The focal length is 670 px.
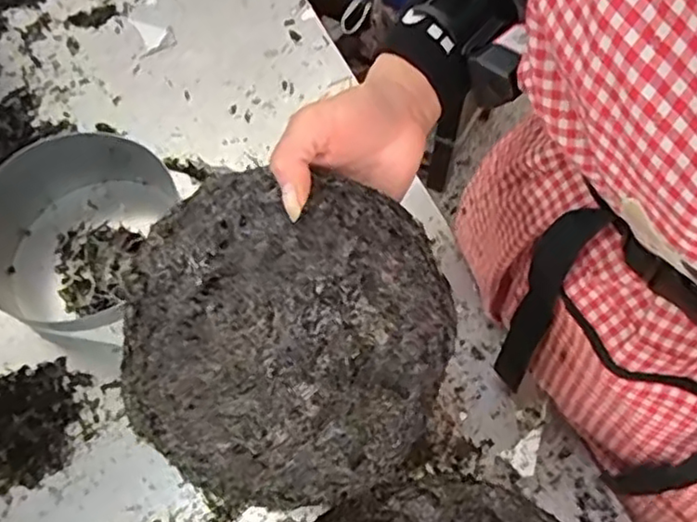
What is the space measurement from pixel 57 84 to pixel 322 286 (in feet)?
1.90

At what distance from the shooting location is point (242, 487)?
0.40 m

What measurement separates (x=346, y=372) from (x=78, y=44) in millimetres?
638

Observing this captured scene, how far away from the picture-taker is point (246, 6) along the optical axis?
0.85 metres

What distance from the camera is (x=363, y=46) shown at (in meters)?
1.23

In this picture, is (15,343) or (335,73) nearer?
(15,343)

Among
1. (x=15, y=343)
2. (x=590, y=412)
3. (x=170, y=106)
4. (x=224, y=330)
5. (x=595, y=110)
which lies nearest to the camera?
(x=595, y=110)

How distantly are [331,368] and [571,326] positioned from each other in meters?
0.17

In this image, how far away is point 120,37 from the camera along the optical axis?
833 millimetres

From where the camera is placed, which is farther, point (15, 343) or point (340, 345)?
point (15, 343)

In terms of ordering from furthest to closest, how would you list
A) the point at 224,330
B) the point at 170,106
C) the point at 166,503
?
the point at 170,106 > the point at 166,503 > the point at 224,330

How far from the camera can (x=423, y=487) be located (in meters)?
0.42

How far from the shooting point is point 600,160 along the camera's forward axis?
0.29 meters

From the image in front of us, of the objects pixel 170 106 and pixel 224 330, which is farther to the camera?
pixel 170 106

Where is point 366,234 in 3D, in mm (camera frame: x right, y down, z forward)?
(10, -15, 389)

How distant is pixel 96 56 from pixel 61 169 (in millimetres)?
192

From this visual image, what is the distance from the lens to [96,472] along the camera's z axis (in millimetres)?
623

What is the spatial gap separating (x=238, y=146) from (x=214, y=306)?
40.8 centimetres

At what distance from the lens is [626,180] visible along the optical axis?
283 mm

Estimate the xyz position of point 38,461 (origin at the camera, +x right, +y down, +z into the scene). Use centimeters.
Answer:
(-28.7, 18.6, 62.5)

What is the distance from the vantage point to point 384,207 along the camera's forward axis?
1.284ft

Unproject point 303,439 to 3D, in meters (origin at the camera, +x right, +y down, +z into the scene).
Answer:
(-0.026, 0.104, 0.394)

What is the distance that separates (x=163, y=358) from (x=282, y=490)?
10.5cm
